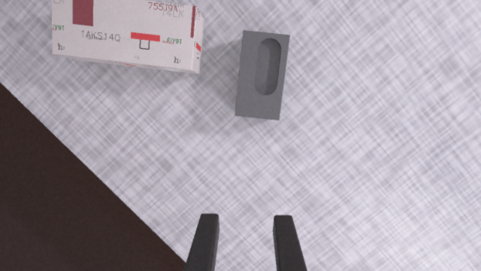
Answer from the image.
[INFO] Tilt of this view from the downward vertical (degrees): 9
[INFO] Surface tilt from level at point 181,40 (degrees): 0
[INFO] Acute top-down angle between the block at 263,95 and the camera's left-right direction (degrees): 84
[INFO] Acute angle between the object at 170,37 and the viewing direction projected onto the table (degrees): 86
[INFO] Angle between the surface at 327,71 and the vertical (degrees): 90
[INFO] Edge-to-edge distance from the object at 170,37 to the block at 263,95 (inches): 2
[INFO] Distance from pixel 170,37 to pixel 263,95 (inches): 5
